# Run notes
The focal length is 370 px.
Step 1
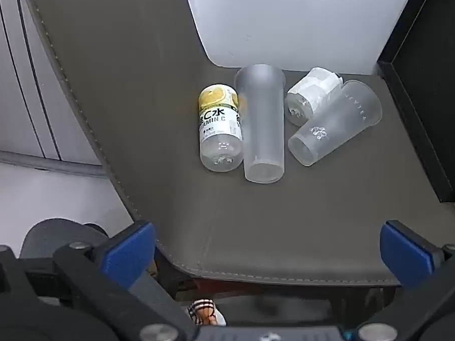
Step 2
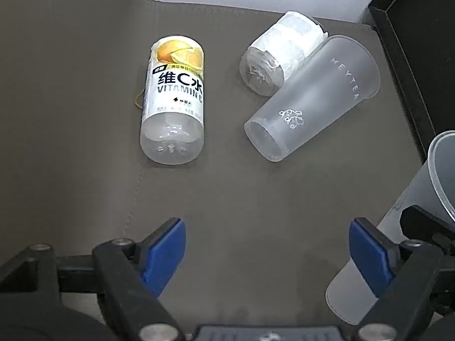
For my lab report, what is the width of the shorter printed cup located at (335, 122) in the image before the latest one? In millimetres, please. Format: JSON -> {"answer_mm": 70}
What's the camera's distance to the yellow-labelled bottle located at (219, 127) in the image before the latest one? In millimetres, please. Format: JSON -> {"answer_mm": 503}
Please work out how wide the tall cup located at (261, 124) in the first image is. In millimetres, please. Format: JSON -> {"answer_mm": 64}
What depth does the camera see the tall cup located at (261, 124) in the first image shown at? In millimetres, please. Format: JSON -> {"answer_mm": 532}
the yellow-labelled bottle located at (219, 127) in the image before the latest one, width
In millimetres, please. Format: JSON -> {"answer_mm": 58}
